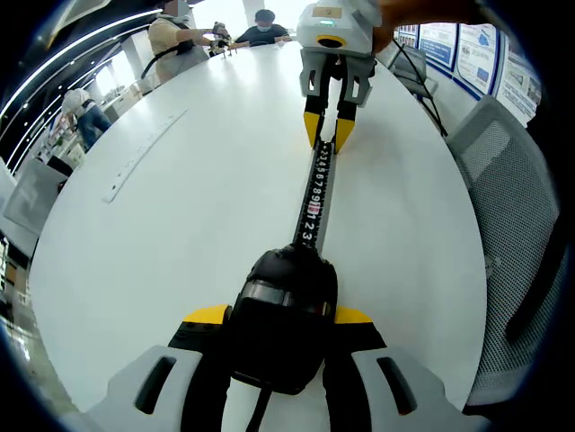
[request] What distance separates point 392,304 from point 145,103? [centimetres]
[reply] 103.1 centimetres.
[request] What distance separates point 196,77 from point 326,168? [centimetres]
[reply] 85.1 centimetres.
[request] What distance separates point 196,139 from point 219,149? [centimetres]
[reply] 7.6 centimetres.
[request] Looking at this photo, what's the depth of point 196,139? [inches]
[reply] 11.6 inches.
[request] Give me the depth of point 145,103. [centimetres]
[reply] 57.7 centimetres.
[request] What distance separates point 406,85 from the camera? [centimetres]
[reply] 130.2 centimetres.
